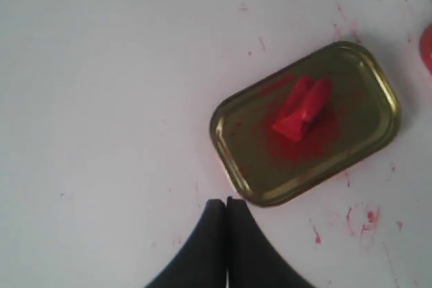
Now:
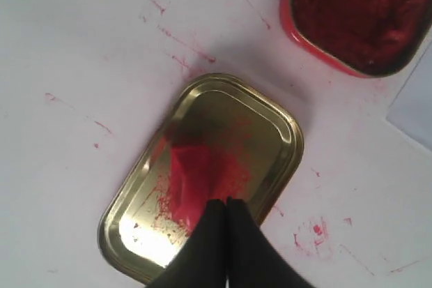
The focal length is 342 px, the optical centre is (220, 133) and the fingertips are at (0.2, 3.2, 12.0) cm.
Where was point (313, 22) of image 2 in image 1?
out of view
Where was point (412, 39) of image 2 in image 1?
out of view
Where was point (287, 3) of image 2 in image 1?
out of view
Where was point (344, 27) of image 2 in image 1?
out of view
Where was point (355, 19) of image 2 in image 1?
out of view
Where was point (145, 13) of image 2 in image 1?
out of view
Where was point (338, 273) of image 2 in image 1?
[369, 268]
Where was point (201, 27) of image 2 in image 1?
[363, 17]
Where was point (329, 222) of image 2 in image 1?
[383, 215]
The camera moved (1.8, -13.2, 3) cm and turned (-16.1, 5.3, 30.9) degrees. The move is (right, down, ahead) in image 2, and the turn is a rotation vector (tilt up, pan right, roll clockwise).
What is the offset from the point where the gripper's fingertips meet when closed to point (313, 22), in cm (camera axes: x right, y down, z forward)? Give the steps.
Match in image 1: out of view, so can't triangulate
Depth by eye ~ 19.2 cm
Right of the camera = (x - centre x) * depth / focal length = (313 - 220) * 19.2 / 342 = 5.2 cm
Down from the camera = (y - centre y) * depth / focal length = (22 - 133) * 19.2 / 342 = -6.2 cm
From the fingertips = (right, down, depth) - fingertips = (5.2, -6.2, 19.2) - (0.2, 3.2, 12.0) = (5.0, -9.4, 7.2) cm
Between the fingers? no
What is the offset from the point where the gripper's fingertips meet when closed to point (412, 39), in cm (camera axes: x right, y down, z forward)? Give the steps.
Match in image 1: out of view, so can't triangulate
Depth by eye ~ 19.3 cm
Right of the camera ~ 10.7 cm
Down from the camera ~ -5.2 cm
From the fingertips = (right, down, depth) - fingertips = (10.7, -5.2, 19.3) - (0.2, 3.2, 12.0) = (10.5, -8.4, 7.3) cm
Between the fingers? no
